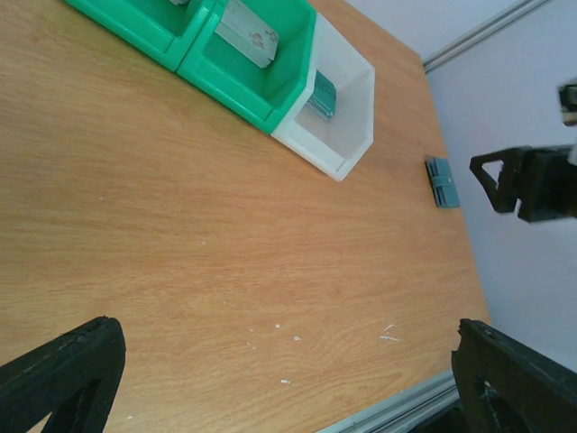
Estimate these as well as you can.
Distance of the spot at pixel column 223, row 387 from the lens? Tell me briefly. The depth of the spot at pixel column 223, row 387 is 31.4 cm.
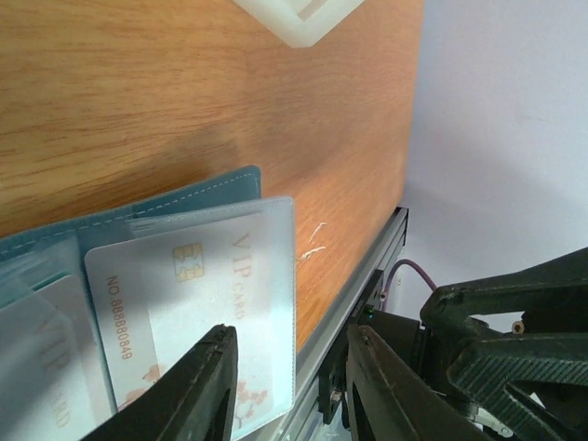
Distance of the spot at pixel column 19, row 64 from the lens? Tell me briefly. The depth of the spot at pixel column 19, row 64 is 7.7 cm.
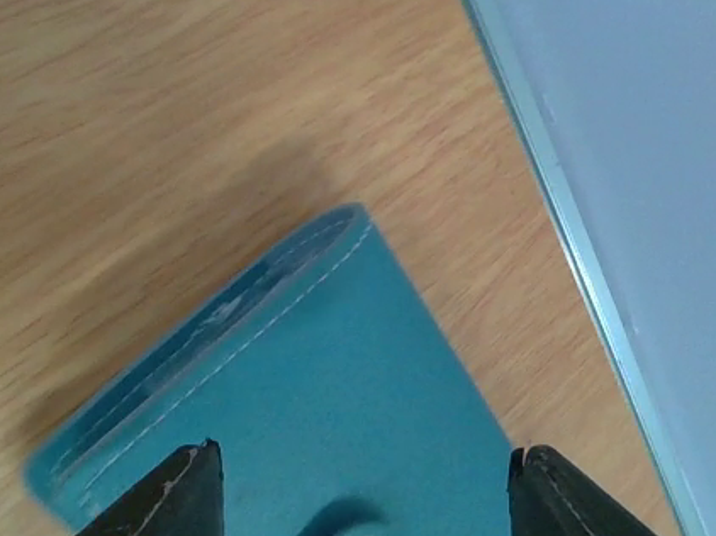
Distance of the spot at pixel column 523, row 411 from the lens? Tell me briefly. The depth of the spot at pixel column 523, row 411 is 17.8 cm.
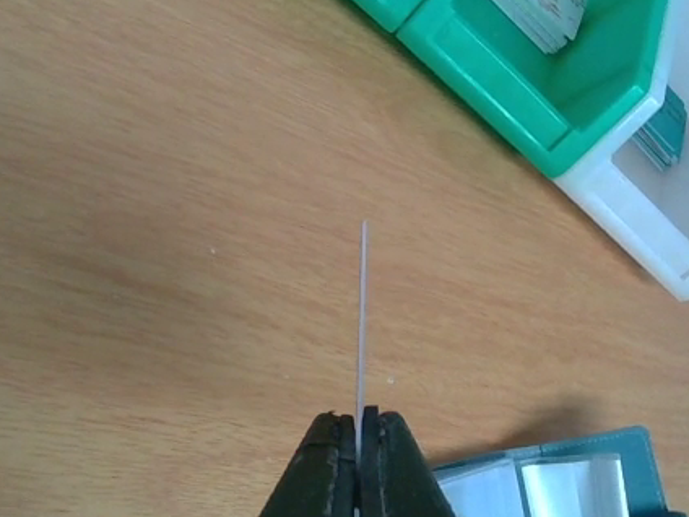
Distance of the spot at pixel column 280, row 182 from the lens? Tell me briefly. The depth of the spot at pixel column 280, row 182 is 28.8 cm.
